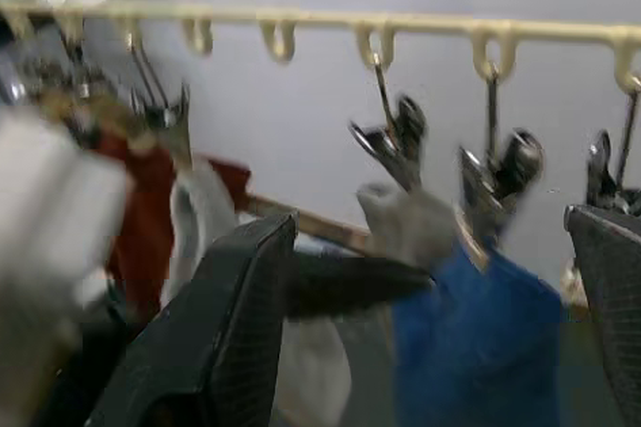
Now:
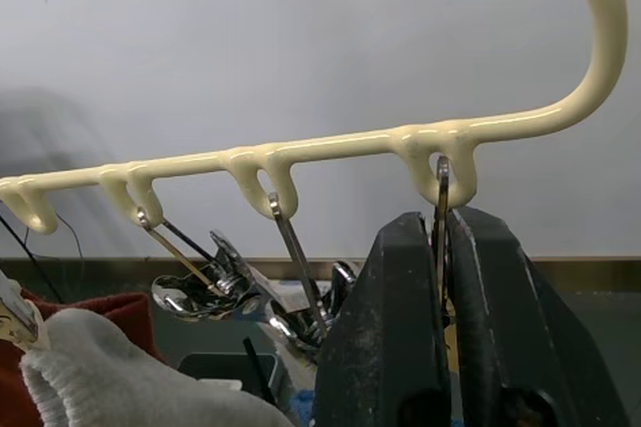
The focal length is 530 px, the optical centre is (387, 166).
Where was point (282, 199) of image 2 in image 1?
moved
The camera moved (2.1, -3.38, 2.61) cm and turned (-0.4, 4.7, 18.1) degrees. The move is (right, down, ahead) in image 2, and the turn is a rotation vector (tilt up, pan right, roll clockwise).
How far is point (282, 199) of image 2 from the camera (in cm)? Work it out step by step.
Same point in image 1: it moved, so can't triangulate
Depth ~ 15.3 cm
